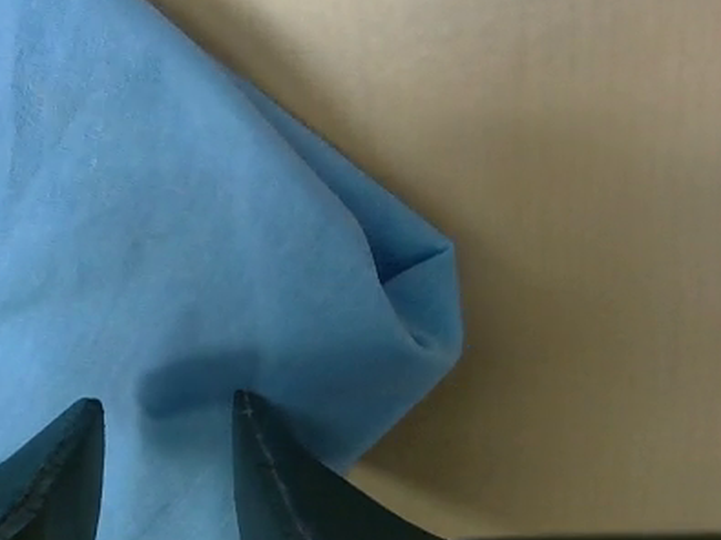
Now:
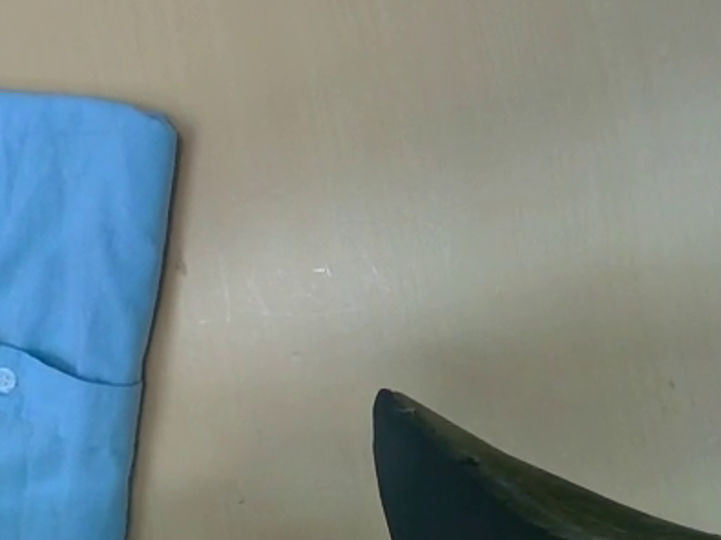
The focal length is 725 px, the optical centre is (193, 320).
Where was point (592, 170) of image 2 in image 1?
out of view
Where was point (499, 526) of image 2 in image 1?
on the gripper
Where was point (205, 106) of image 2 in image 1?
out of view
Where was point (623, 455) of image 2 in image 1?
out of view
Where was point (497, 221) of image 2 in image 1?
out of view
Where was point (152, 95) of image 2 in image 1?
out of view
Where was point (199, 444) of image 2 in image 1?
out of view
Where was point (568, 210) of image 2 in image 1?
out of view
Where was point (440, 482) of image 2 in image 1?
on the gripper
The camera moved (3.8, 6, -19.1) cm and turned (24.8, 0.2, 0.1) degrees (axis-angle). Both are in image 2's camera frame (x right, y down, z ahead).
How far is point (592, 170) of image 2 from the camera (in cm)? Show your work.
Same point in image 1: out of view, so can't triangulate
Estimated depth ≈ 21.9 cm
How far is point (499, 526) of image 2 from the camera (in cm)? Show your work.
Same point in image 1: it moves with the camera, so can't triangulate
Estimated depth ≈ 8.8 cm
